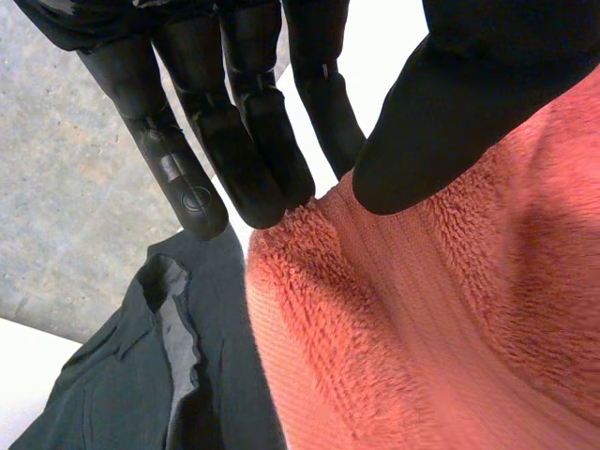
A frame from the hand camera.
1. the depth at the point at [62, 127] in mm? Leave out the unit.
515
2. Of the point at [35, 112] and the point at [157, 377], is the latter farther from the camera? (yes/no)
no
3. Which sits closer to the camera, the point at [63, 350] or the point at [199, 337], in this frame?
point at [199, 337]
4. Checking: how far is the point at [124, 392] from my camera right now in mm? Leave out the unit.
307
5. If I'm looking through this camera, how far away is the point at [369, 87] in mm? Leave out the unit.
331
6. If you stretched a string from the point at [62, 127] straight to the point at [63, 350], how long would it be in mm? Leave out the unit.
336
7. In three-dimensional space, how far apart are the point at [369, 87] and the point at [35, 112] in mm? Leave out the unit.
458
